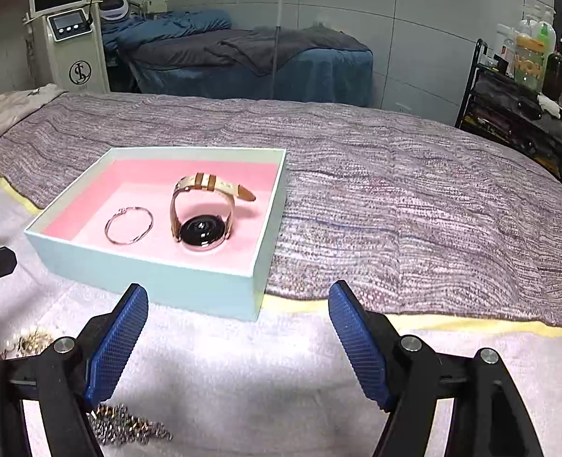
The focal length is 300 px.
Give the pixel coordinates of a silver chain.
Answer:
(124, 427)

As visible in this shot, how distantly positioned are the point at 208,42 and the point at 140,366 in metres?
1.25

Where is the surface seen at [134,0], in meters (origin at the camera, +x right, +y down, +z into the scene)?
(-1.234, -2.028, 1.800)

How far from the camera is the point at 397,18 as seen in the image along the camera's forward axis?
101.8cm

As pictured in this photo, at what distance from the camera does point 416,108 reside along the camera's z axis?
121.4 cm

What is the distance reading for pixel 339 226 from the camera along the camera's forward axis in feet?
0.84

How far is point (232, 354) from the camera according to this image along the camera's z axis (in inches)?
6.54

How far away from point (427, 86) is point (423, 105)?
97 millimetres

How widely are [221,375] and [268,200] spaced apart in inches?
6.77

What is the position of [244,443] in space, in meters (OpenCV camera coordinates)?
(-0.014, 0.112, 0.123)

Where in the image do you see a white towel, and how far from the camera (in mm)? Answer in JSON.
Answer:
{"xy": [264, 388], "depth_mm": 149}

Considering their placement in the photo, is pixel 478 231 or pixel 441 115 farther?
pixel 441 115

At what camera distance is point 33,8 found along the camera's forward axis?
79.8cm

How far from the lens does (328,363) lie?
0.16 metres

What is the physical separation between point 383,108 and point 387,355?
4.894ft

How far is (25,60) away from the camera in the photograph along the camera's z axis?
1.13 meters

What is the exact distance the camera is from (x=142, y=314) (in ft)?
0.33

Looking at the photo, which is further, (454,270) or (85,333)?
(454,270)

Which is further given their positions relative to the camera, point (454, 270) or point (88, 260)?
point (454, 270)

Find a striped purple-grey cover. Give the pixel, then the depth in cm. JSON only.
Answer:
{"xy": [408, 195], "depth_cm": 27.7}
